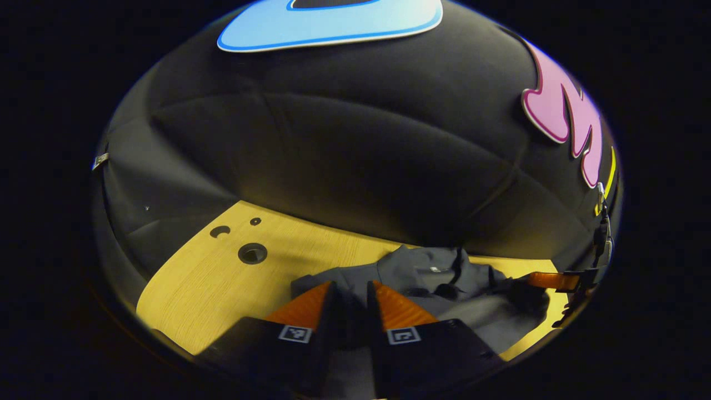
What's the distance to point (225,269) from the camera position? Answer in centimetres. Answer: 21.0cm.
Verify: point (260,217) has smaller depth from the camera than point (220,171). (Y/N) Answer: N.
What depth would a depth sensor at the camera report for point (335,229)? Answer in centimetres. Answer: 36.0cm.
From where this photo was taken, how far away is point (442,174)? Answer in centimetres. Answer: 20.0cm.
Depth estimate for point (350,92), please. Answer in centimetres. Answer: 14.6cm.
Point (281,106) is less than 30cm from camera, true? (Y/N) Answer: Y.
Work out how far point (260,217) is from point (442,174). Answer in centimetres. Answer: 35.6cm.
